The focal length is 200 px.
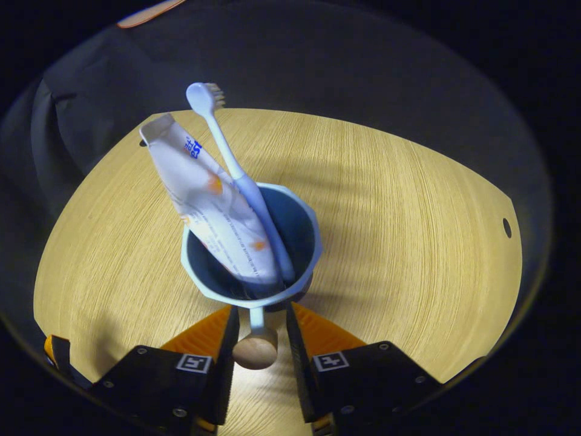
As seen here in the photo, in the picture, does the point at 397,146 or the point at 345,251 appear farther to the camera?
the point at 397,146

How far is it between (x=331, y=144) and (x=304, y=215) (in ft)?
0.968

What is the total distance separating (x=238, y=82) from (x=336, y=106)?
243 mm

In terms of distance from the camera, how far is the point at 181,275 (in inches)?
8.76

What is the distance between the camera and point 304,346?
0.081 meters

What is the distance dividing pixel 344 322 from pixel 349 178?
0.249m

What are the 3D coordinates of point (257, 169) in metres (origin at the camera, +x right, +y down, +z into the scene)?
(-0.055, -0.095, 0.324)

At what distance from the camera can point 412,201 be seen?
0.984 feet

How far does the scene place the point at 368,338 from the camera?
190 mm

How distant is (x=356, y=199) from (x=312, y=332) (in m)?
0.245

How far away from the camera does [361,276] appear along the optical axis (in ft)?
0.769

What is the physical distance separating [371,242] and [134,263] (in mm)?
365

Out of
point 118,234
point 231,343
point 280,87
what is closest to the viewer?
point 231,343

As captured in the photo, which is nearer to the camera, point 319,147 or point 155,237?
point 155,237

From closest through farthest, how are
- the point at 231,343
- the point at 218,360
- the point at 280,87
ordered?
the point at 218,360 → the point at 231,343 → the point at 280,87

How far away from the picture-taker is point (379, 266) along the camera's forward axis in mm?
241

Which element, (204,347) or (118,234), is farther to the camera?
(118,234)

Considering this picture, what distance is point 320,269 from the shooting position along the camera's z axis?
239 millimetres

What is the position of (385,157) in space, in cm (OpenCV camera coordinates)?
(20.2, -14.1, 35.2)

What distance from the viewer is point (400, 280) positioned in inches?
9.06

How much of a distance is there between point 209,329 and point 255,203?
0.312 ft

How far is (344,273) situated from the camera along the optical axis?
0.237 meters

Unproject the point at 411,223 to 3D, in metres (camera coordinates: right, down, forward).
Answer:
(0.204, 0.009, 0.277)
